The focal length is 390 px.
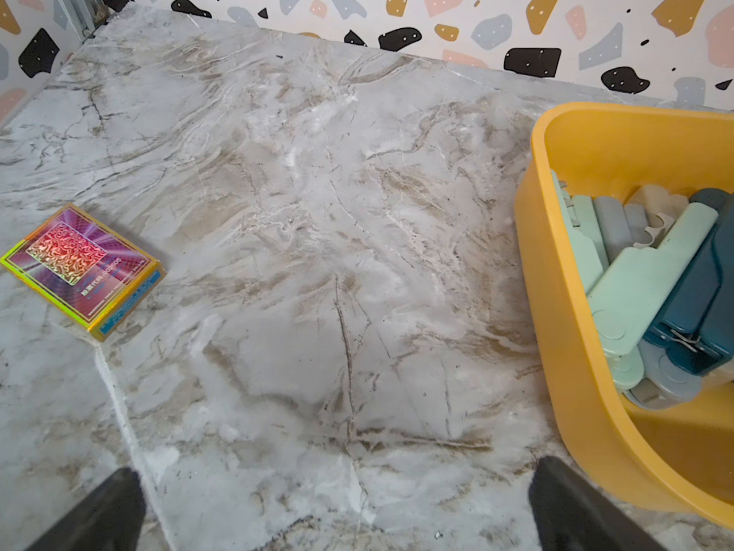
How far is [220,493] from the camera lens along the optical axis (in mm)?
204

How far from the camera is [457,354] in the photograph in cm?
26.1

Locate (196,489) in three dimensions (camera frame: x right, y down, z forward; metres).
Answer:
(-0.093, 0.108, 0.203)

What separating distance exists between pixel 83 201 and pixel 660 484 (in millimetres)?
386

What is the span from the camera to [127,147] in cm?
31.8

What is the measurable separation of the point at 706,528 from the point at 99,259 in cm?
38.5

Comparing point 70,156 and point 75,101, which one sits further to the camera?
point 75,101

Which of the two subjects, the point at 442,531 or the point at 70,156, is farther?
the point at 70,156

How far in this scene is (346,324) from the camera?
261 millimetres

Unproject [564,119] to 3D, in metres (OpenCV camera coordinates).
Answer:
(0.138, -0.103, 0.285)

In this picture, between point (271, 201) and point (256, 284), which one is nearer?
point (256, 284)

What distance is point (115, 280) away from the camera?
236mm

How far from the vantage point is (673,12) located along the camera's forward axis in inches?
15.46

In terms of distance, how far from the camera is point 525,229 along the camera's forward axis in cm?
27.2

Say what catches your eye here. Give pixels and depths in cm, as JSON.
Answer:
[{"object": "card box", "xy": [82, 271], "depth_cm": 23.6}]

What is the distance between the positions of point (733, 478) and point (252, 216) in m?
0.335

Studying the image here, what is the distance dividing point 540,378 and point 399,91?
0.932ft

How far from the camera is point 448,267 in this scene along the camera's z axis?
29.4cm
